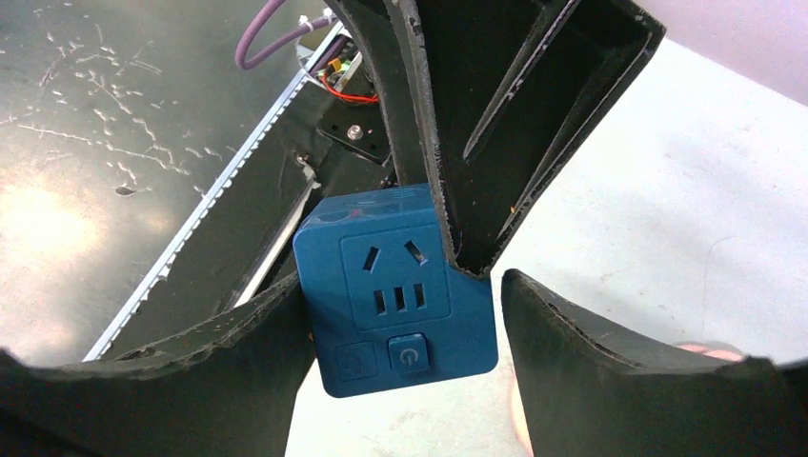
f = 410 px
tool tip to the power button located at (x=408, y=347), distance please
(in cm) Round it. Reply in plain English.
Measured from the fingertips, the power button located at (x=408, y=347) is 3 centimetres away.
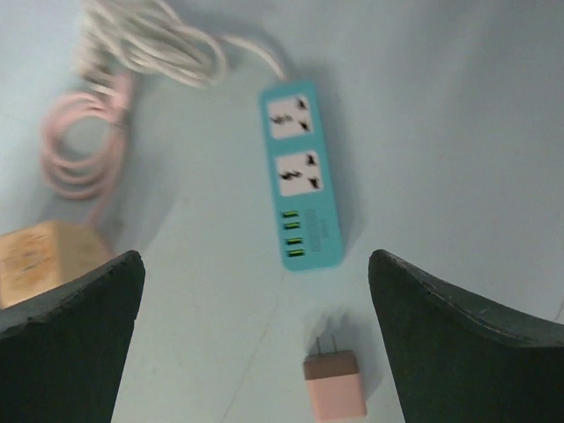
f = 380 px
tool tip to the teal power strip located at (x=311, y=246), distance please
(in cm) Round it. Reply in plain English.
Measured from the fingertips, the teal power strip located at (x=311, y=246) is 15 centimetres away.
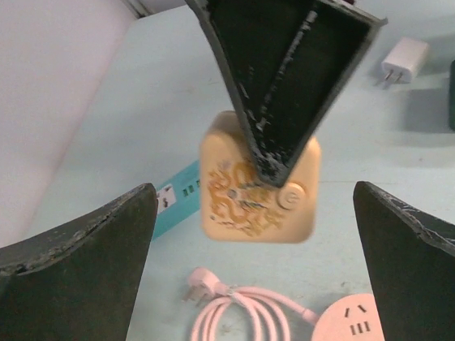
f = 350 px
tool tip to the socket located at (x=349, y=322), distance please
(in cm) Round it. Reply in plain English.
Measured from the fingertips, the socket located at (x=349, y=322) is 22 centimetres away.
